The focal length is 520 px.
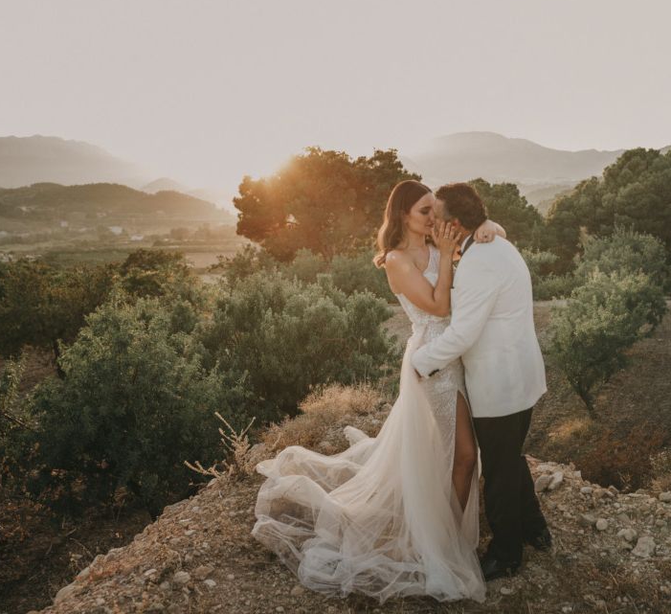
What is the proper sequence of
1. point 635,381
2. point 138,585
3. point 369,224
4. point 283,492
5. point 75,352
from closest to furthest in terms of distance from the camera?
point 138,585 → point 283,492 → point 75,352 → point 635,381 → point 369,224

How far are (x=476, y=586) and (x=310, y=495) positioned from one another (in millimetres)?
1372

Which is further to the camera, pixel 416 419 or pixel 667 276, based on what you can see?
pixel 667 276

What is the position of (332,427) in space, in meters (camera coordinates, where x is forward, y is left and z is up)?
(6.55, 0.04, -1.51)

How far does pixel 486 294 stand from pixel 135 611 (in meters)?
2.92

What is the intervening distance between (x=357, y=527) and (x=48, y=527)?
7.19 meters

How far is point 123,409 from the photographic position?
7033mm

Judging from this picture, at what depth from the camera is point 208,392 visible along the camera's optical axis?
7711 millimetres

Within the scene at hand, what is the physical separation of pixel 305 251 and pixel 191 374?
20.2m

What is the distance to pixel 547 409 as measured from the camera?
14.6 meters

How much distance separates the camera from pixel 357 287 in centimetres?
2505

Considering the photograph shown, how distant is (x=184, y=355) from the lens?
10.2m

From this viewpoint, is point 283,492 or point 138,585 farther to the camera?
point 283,492

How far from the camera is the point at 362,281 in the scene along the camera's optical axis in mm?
25051

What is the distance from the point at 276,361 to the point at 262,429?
4.70 ft

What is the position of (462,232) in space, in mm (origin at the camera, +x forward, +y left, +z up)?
(3402, -833, 488)

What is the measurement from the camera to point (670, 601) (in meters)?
3.33

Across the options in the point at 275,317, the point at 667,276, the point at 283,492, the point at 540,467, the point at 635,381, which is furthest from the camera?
the point at 667,276

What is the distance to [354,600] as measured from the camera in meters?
3.38

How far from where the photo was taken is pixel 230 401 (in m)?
8.97

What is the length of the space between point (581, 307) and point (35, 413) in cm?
1279

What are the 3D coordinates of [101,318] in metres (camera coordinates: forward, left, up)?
(8.33, 3.72, -0.18)
